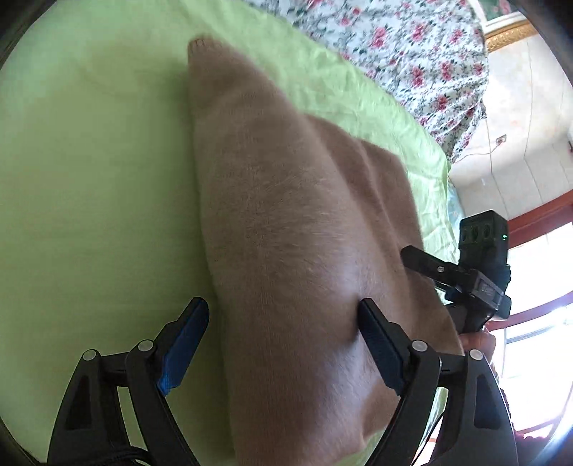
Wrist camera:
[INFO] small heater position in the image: not in the image
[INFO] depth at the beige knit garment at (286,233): 4.0 inches
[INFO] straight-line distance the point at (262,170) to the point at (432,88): 21.3 inches
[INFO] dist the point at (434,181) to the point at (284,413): 25.6 inches
